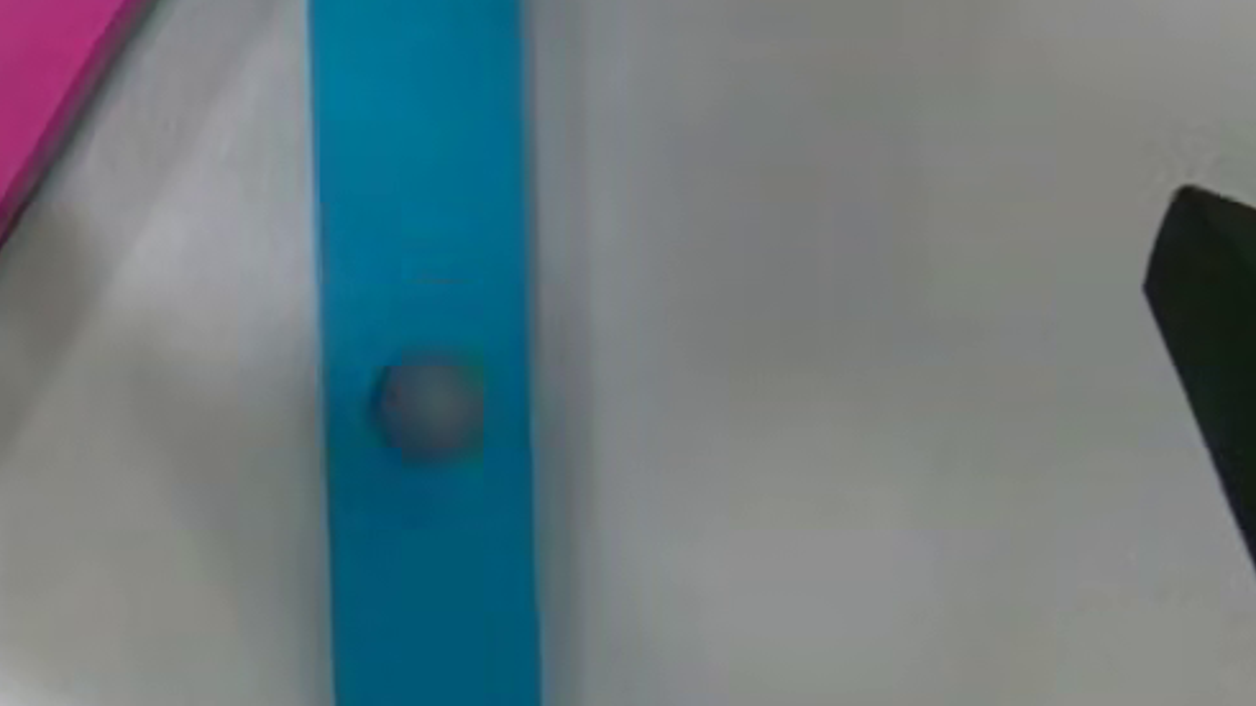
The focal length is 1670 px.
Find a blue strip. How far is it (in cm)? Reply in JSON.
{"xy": [418, 44], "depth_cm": 14.1}
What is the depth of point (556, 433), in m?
0.148
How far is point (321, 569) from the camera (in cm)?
14.8
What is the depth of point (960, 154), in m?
0.150
